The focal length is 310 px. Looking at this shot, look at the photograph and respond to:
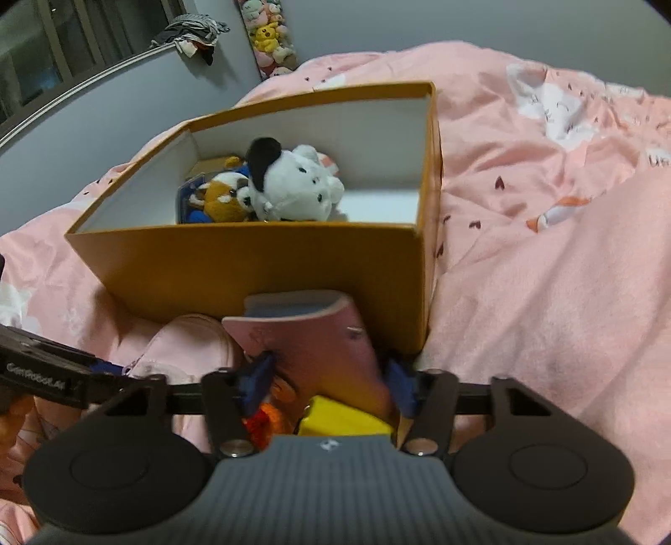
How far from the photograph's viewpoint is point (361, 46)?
5.022 ft

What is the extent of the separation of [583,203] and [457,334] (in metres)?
0.17

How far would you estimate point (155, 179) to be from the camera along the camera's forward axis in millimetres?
300

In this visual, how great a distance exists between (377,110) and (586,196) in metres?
0.21

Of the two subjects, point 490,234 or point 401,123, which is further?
point 401,123

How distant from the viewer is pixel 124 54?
1.05 meters

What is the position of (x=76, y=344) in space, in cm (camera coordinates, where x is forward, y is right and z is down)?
(21.7, -24.3, 5.7)

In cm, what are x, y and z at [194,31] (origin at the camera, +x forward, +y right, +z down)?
(115.0, -75.1, -136.8)

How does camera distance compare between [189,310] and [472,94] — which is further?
[472,94]

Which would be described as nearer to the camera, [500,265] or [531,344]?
[531,344]

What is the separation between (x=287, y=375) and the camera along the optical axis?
0.462 ft

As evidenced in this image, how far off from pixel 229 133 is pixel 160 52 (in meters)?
1.52

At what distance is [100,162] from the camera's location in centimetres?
104.6

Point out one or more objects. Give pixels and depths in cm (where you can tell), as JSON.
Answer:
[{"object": "pink blanket", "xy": [545, 293], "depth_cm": 12.4}, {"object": "brown plush", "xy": [222, 196], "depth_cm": 26.7}, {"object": "white-and-black plush", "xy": [293, 188], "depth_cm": 24.5}, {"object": "yellow toy", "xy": [344, 419]}, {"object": "pouch", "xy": [188, 340], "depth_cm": 20.1}, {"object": "box", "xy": [251, 260], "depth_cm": 14.3}]

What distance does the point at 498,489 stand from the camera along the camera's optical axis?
0.135 feet

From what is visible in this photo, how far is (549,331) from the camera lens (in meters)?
0.11

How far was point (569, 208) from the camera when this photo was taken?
0.628 ft

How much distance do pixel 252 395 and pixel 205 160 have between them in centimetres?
35.5
